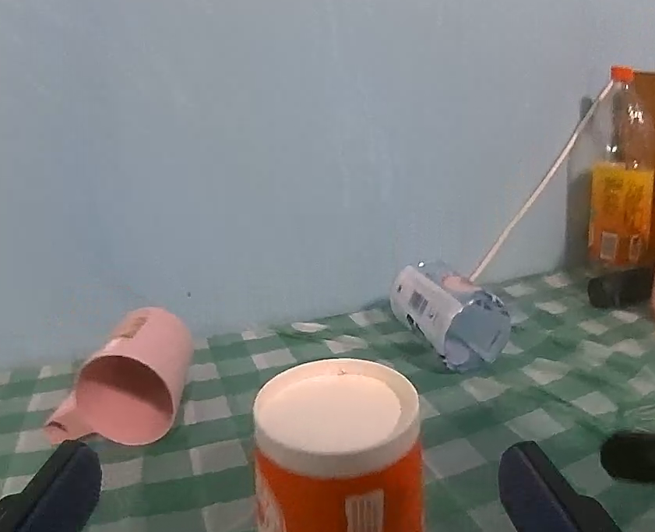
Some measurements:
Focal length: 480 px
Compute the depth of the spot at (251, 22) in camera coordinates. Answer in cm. 41cm.
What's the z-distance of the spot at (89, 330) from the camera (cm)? 44cm.
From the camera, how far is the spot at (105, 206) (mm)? 411mm.
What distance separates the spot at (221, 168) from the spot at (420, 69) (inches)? 9in.
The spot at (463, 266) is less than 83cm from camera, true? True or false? True.
